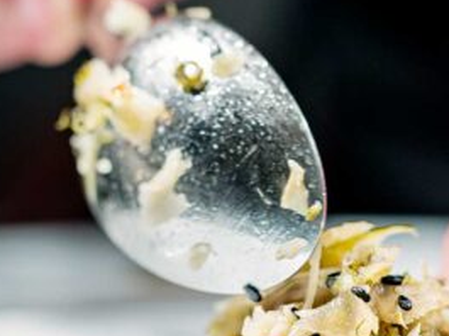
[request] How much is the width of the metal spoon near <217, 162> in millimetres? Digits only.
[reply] 38
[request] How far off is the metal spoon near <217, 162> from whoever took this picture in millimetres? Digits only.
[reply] 360
